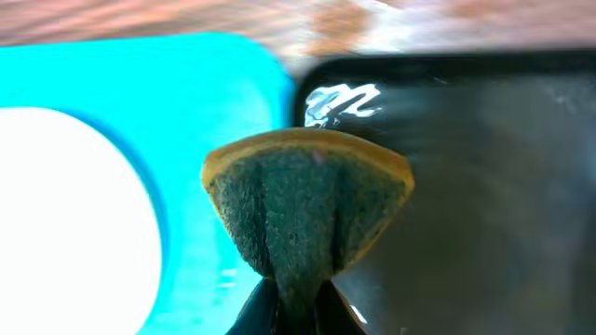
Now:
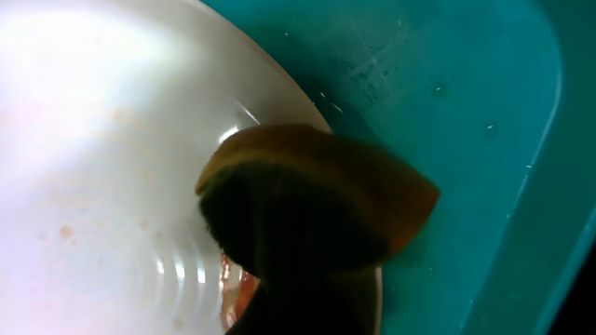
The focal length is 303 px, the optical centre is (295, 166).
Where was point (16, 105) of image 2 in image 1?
[63, 168]
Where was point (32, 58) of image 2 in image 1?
[66, 147]
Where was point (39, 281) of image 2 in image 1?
[83, 247]
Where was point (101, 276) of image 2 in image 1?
[106, 240]
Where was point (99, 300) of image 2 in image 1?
[107, 252]
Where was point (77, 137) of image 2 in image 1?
[86, 176]
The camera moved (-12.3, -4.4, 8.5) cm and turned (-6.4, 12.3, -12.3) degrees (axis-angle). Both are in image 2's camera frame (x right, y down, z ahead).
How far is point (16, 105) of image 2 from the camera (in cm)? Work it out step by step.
Same point in image 1: (63, 168)
Lens distortion: small
Without the rotation = (63, 168) rotated by (6.4, -12.3, 12.3) degrees = (-57, 61)
Disparity in x = -57 - 16 = -73 px
Pixels from centre = -57 - 295 = -352 px
Depth = (focal length * move right - pixels from centre * move ahead) / disparity = (303 * (-12.3) - (-352) * 8.5) / (-73) = (-3726.9 - (-2992)) / (-73) = -734.9 / (-73) = 10.1 cm
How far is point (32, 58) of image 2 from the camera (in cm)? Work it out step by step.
Same point in image 1: (66, 147)
Lens distortion: small
Without the rotation = (66, 147) rotated by (6.4, -12.3, 12.3) degrees = (-50, 35)
Disparity in x = -50 - 32 = -82 px
Pixels from centre = -50 - 295 = -345 px
Depth = (focal length * move right - pixels from centre * move ahead) / disparity = (303 * (-12.3) - (-345) * 8.5) / (-82) = (-3726.9 - (-2932.5)) / (-82) = -794.4 / (-82) = 9.7 cm
